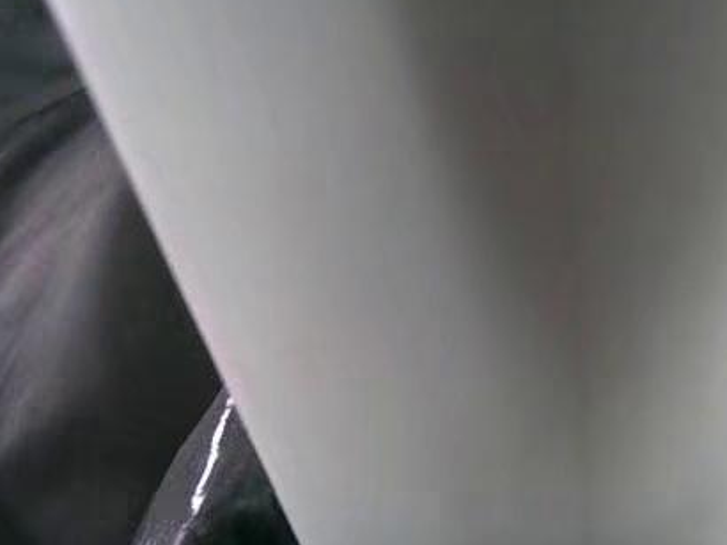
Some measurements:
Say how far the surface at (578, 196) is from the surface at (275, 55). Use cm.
Somewhere around 2 centimetres.
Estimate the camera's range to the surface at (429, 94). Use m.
Maybe 0.05 metres.
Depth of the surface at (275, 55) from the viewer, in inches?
It's about 2 inches away.
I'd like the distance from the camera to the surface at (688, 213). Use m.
I'd estimate 0.05 metres.
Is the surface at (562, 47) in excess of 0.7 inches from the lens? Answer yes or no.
Yes
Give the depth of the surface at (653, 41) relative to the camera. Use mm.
I'd say 43 millimetres.
